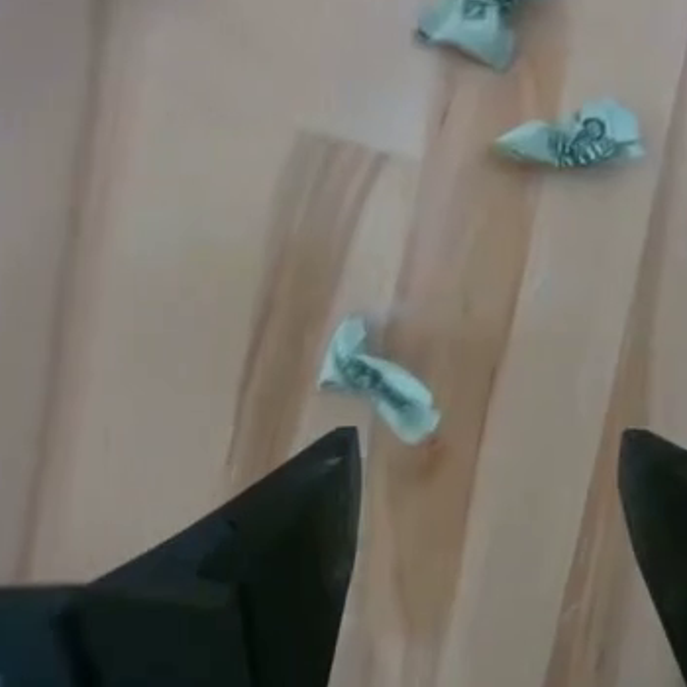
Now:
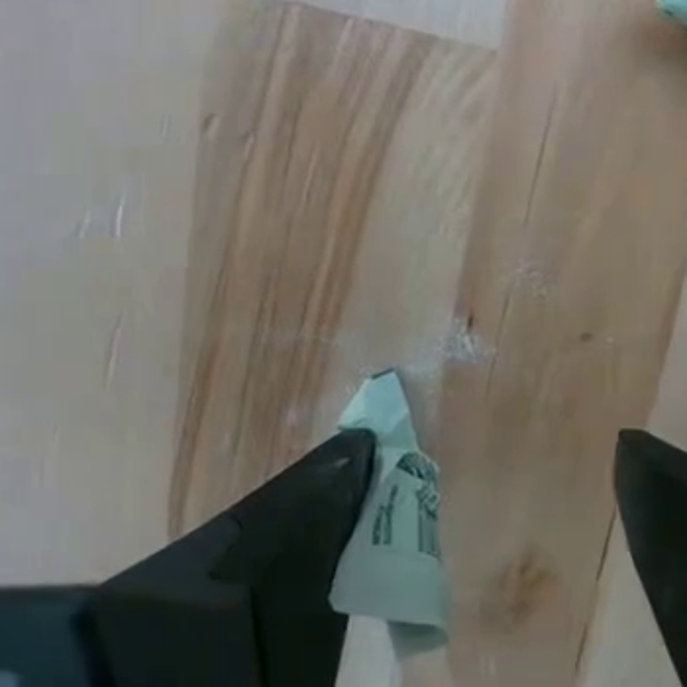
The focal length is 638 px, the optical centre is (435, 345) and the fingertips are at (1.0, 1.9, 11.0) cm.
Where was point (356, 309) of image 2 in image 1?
[344, 283]
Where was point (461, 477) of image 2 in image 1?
[396, 380]
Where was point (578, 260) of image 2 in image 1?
[460, 269]
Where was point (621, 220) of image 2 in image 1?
[483, 249]
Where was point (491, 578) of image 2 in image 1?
[413, 446]
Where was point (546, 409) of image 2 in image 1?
[445, 347]
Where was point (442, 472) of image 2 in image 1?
[384, 372]
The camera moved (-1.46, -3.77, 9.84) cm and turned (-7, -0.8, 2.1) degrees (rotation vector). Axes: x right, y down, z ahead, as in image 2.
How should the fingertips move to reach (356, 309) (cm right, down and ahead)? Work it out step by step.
Same point in image 1: (344, 283)
Lens distortion: small
Without the rotation = (344, 283) rotated by (7, 0.8, -2.1) degrees = (348, 206)
Shift in y = 206 - 309 = -103 px
Pixels from centre = 206 - 345 = -139 px
Depth = (focal length * move down - pixels from centre * move ahead) / shift = (638 * (-3.77) - (-139) * 9.84) / (-103) = (-2405.26 - (-1367.76)) / (-103) = -1037.5 / (-103) = 10.1 cm
Right of the camera = (x - centre x) * depth / focal length = (356 - 435) * 10.1 / 638 = -1.3 cm
Down from the camera = (y - centre y) * depth / focal length = (309 - 345) * 10.1 / 638 = -0.6 cm
Offset = (right, down, depth) - fingertips = (-1.3, -0.6, 10.1) - (1.0, 1.9, 11.0) = (-2.3, -2.5, -0.9) cm
Between the fingers? no
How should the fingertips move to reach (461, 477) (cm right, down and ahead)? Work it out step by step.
Same point in image 1: (396, 380)
Lens distortion: small
Without the rotation = (396, 380) rotated by (7, 0.8, -2.1) degrees = (405, 303)
Shift in y = 303 - 477 = -174 px
Pixels from centre = 303 - 345 = -42 px
Depth = (focal length * move down - pixels from centre * move ahead) / shift = (638 * (-3.77) - (-42) * 9.84) / (-174) = (-2405.26 - (-413.28)) / (-174) = -1991.98 / (-174) = 11.4 cm
Right of the camera = (x - centre x) * depth / focal length = (461 - 435) * 11.4 / 638 = 0.5 cm
Down from the camera = (y - centre y) * depth / focal length = (477 - 345) * 11.4 / 638 = 2.4 cm
Offset = (right, down, depth) - fingertips = (0.5, 2.4, 11.4) - (1.0, 1.9, 11.0) = (-0.5, 0.5, 0.4) cm
Between the fingers? yes
